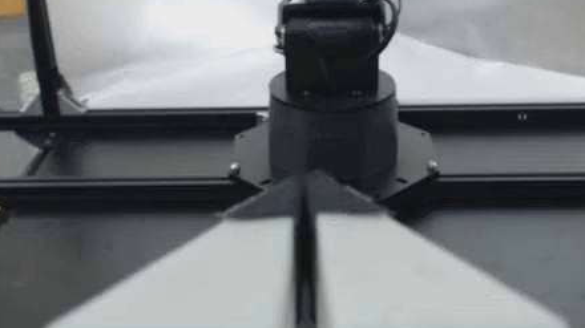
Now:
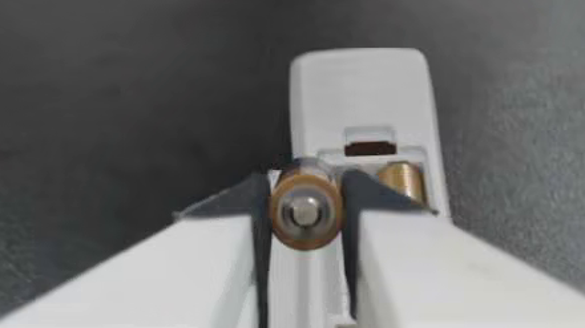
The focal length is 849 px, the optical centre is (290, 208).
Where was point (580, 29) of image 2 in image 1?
out of view
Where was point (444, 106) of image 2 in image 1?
out of view
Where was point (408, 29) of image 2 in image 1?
out of view
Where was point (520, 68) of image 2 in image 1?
out of view
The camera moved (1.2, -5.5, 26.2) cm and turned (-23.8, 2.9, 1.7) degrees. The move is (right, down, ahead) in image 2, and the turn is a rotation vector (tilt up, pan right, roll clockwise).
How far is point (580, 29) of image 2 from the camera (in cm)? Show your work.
In image 1: out of view, so can't triangulate
Depth ≈ 31.4 cm
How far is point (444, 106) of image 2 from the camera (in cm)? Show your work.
In image 1: out of view, so can't triangulate
Depth ≈ 29.2 cm
